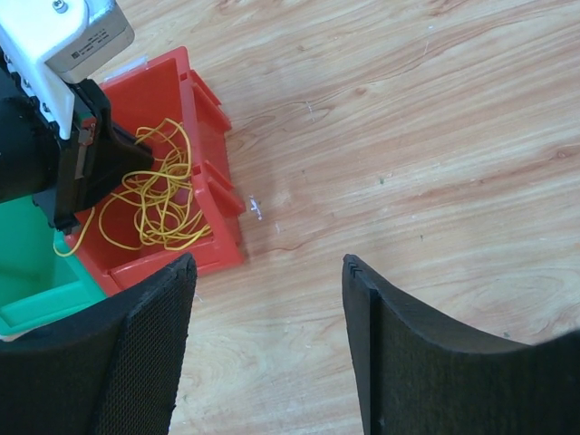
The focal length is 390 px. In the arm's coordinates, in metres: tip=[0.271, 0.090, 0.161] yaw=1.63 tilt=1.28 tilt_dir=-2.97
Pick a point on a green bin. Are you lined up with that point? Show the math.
Green bin: pixel (24, 285)
Going straight down, the gripper lands at: (350, 317)
Gap right in the picture: about -0.306 m
Gap up in the picture: about 0.039 m
Picture right, in the arm's axes = (cos(yaw), sin(yaw)) = (cos(1.63), sin(1.63)) = (-0.059, 0.998)
Picture up, in the arm's axes = (-sin(yaw), cos(yaw)) = (-0.998, -0.059)
Move = gap right * picture right + gap up * picture up = -0.306 * (-0.059, 0.998) + 0.039 * (-0.998, -0.059) = (-0.021, -0.308) m
New position = tip + move = (0.271, 0.090) + (-0.021, -0.308) = (0.250, -0.218) m
Distance to move = sqrt((-0.021)^2 + (-0.308)^2) = 0.309 m
Lined up (within 0.02 m)? 0.309 >= 0.02, so no
